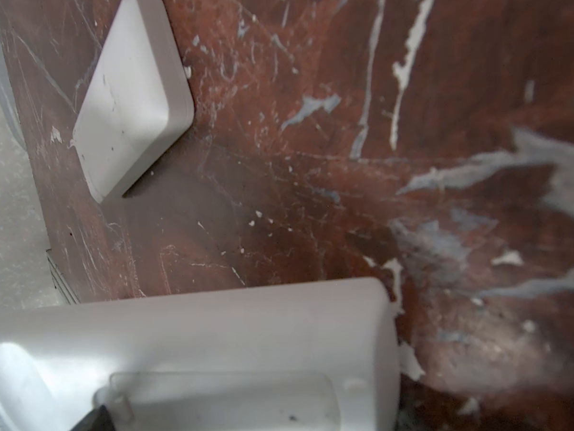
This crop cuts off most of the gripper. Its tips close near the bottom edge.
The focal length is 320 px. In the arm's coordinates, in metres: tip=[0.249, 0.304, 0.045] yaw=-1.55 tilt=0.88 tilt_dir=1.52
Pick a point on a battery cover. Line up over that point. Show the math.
Battery cover: at (225, 406)
Going straight down, the gripper lands at: (242, 423)
Offset right in the picture ≈ 0.001 m
Offset up in the picture ≈ 0.013 m
Picture right, in the arm's axes = (cos(yaw), sin(yaw)) = (cos(-1.55), sin(-1.55)) = (0.021, -1.000)
Picture up, in the arm's axes = (-sin(yaw), cos(yaw)) = (1.000, 0.021)
Move = offset right × picture right + offset up × picture up = 0.001 × (0.021, -1.000) + 0.013 × (1.000, 0.021) = (0.013, -0.001) m
New position = tip + move = (0.249, 0.304) + (0.013, -0.001) = (0.262, 0.303) m
Length of the move = √(0.013² + (-0.001)²) = 0.013 m
Lined up before moving (within 0.02 m)? 0.013 < 0.02, so yes
